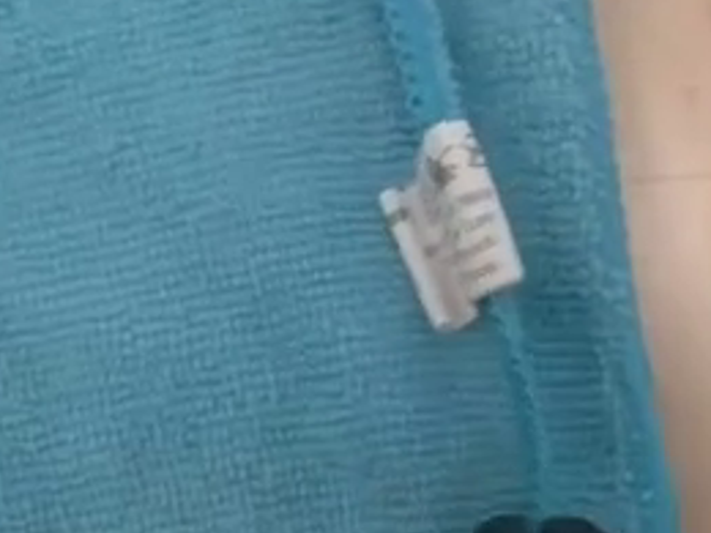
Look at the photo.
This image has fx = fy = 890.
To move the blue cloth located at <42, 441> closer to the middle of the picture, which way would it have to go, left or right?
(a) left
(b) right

(b) right

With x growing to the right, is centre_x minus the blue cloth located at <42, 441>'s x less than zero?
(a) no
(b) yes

(a) no

